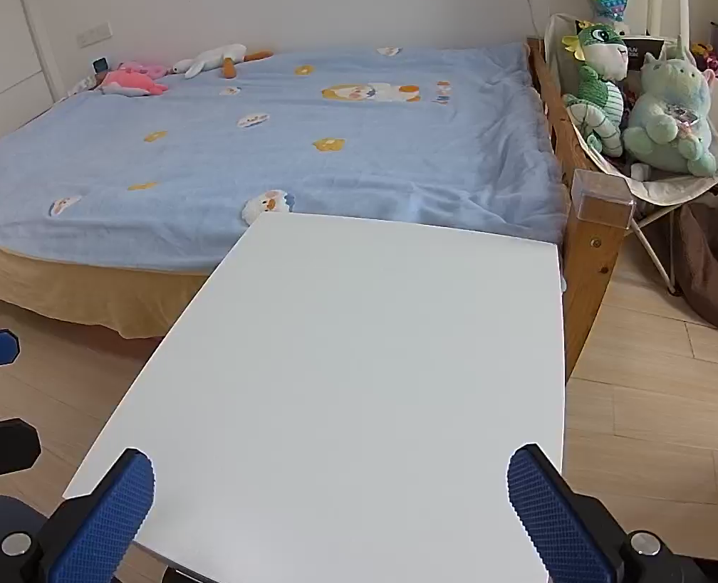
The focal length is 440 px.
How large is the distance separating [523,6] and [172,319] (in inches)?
54.20

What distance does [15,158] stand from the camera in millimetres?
1065

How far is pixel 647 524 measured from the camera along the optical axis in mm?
601

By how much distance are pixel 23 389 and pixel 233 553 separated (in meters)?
1.149

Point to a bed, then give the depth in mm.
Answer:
(271, 141), 905 mm

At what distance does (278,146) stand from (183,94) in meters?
0.775

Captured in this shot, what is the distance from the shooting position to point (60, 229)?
735mm

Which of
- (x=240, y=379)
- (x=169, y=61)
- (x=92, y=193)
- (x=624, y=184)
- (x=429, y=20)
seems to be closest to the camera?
(x=240, y=379)

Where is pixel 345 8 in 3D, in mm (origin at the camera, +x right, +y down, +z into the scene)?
(-30, -1008, 1321)

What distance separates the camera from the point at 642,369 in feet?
2.837

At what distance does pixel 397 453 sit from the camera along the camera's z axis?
279mm

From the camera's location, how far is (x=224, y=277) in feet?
1.436

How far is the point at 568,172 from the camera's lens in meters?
0.562

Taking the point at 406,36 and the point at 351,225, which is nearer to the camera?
the point at 351,225

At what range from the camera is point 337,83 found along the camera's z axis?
3.937 feet

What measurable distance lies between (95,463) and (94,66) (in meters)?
2.138

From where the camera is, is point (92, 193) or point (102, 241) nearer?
point (102, 241)

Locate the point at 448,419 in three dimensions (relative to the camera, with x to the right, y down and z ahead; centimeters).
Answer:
(6.4, 8.9, 29.6)
